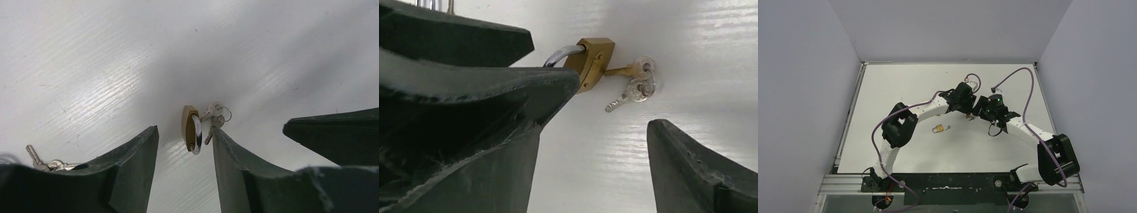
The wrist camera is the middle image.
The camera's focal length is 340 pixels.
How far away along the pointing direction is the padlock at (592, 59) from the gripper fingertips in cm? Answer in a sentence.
Depth-wise, along the approach, the padlock at (592, 59) lies in front of the fingers by 5.7 cm.
